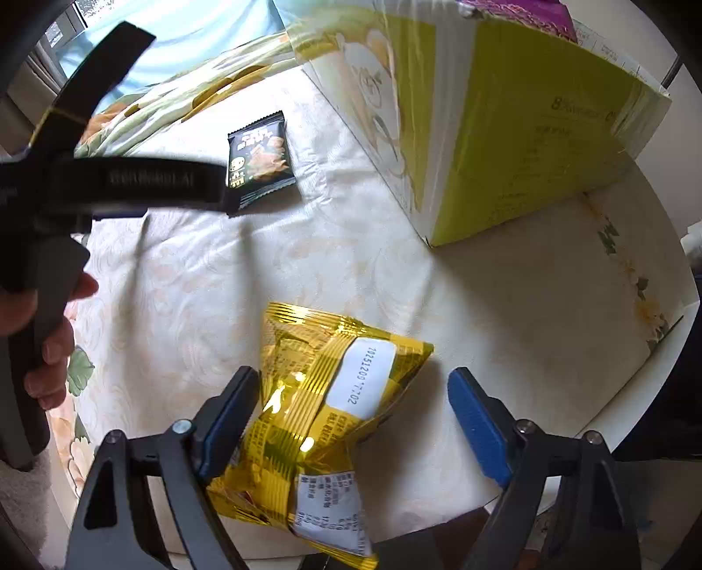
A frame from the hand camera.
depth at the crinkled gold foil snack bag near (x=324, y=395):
9.6 centimetres
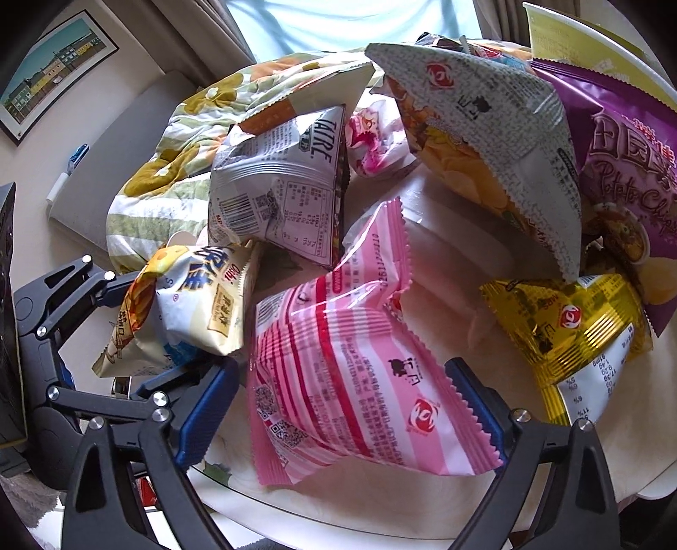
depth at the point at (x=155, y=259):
14.0 centimetres
